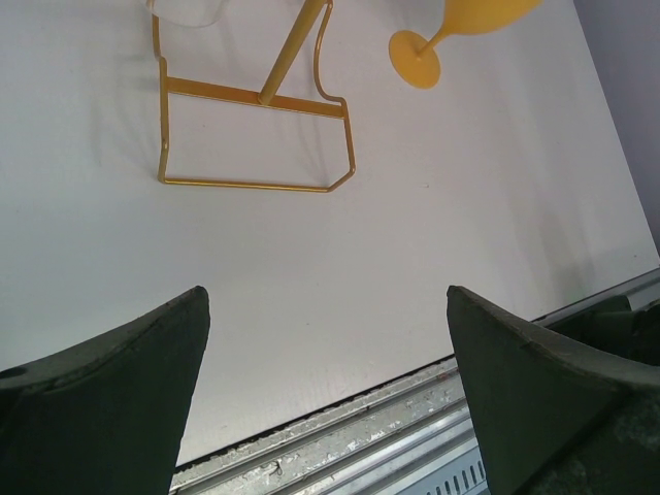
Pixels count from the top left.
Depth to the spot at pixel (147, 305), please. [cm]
28.9 cm
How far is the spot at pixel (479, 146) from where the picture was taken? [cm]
49.2 cm
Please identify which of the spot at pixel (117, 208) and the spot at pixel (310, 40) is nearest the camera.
the spot at pixel (117, 208)
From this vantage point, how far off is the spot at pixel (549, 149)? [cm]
56.2 cm
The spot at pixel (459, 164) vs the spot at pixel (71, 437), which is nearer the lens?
the spot at pixel (71, 437)
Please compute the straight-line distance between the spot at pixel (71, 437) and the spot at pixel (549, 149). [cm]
62.8 cm
